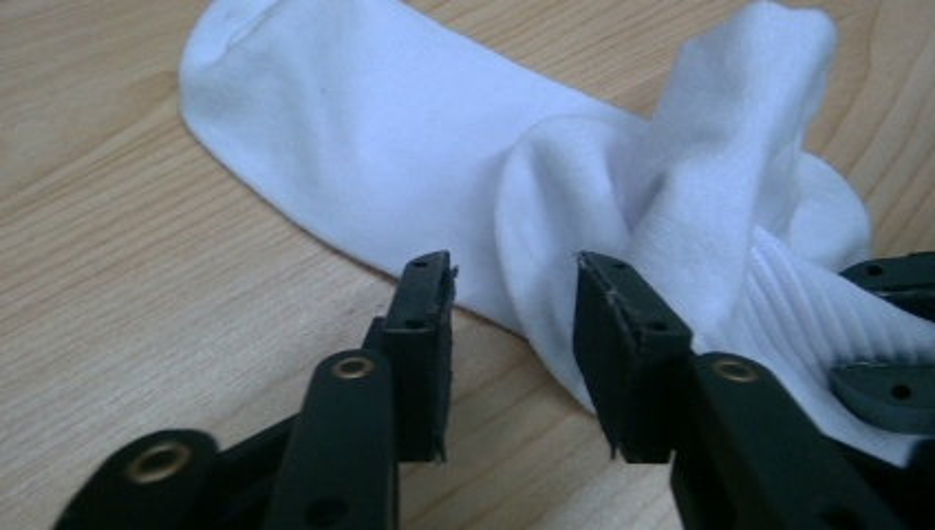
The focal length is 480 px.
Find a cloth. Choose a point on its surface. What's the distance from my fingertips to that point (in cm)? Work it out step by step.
Where the fingertips would meet: at (508, 297), depth ≈ 11.4 cm
Cloth: at (413, 146), depth ≈ 13.2 cm
Forward = object depth − fingertip depth = 13.2 − 11.4 = 1.8 cm
Right of the fingertips ≈ -2.5 cm
Down from the fingertips ≈ -4.0 cm
Straight-line distance = √(forward² + right² + down²) = √(1.8² + (-2.5)² + (-4.0)²) = 5.0 cm
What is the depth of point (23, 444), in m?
0.098
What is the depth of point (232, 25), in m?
0.142
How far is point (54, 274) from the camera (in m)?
0.112
